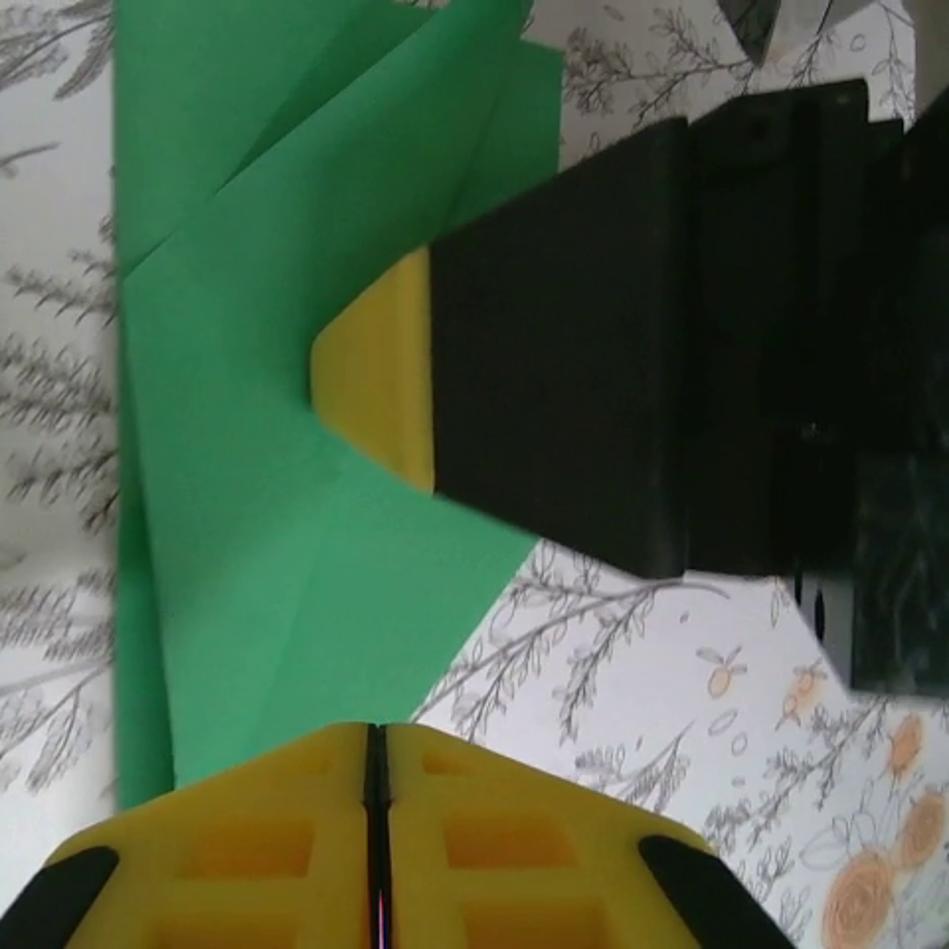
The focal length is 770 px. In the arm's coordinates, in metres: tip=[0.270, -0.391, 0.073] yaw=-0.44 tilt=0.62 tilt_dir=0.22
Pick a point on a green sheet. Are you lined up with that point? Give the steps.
Green sheet: at (283, 169)
Going straight down, the gripper lands at: (228, 641)
Error right in the picture: about 0.012 m
Error up in the picture: about 0.085 m
Picture right, in the arm's axes = (cos(yaw), sin(yaw)) = (cos(-0.44), sin(-0.44)) = (0.905, -0.426)
Picture up, in the arm's axes = (-sin(yaw), cos(yaw)) = (0.426, 0.905)
Move = error right * picture right + error up * picture up = 0.012 * (0.905, -0.426) + 0.085 * (0.426, 0.905) = (0.047, 0.072) m
New position = tip + move = (0.270, -0.391) + (0.047, 0.072) = (0.317, -0.319) m
Distance to move = sqrt(0.047^2 + 0.072^2) = 0.086 m
Lined up (within 0.02 m)? 0.086 >= 0.02, so no
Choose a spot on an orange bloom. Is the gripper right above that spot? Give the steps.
Orange bloom: at (859, 900)
Going straight down, the gripper lands at: (228, 641)
Error right in the picture: about 0.216 m
Error up in the picture: about -0.126 m
Picture right, in the arm's axes = (cos(yaw), sin(yaw)) = (cos(-0.44), sin(-0.44)) = (0.905, -0.426)
Picture up, in the arm's axes = (-sin(yaw), cos(yaw)) = (0.426, 0.905)
Move = error right * picture right + error up * picture up = 0.216 * (0.905, -0.426) + (-0.126) * (0.426, 0.905) = (0.142, -0.206) m
New position = tip + move = (0.270, -0.391) + (0.142, -0.206) = (0.412, -0.597) m
Distance to move = sqrt(0.142^2 + (-0.206)^2) = 0.250 m
Lined up (within 0.02 m)? 0.250 >= 0.02, so no
